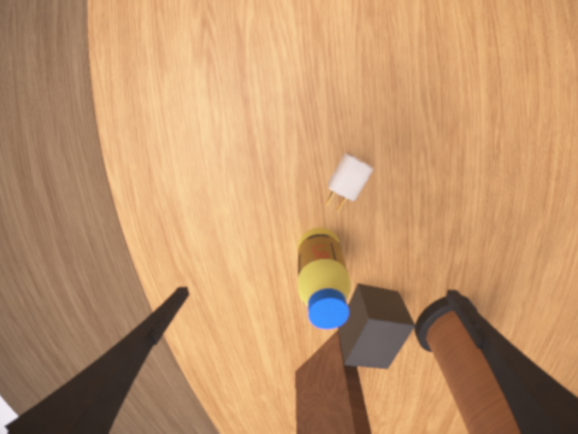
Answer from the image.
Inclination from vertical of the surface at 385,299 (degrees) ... 0
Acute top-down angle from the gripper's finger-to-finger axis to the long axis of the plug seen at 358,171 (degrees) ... 62
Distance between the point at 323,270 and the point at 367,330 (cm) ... 9.7
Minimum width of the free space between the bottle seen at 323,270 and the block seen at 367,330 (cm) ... 4.3
